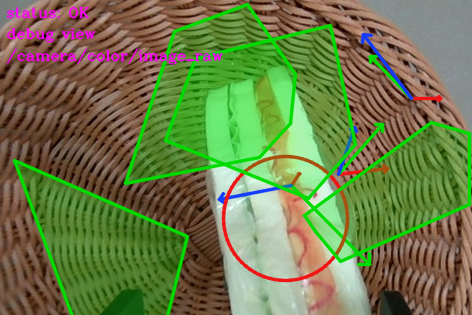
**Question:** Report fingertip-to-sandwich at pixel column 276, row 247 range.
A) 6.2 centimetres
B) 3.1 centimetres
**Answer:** B) 3.1 centimetres

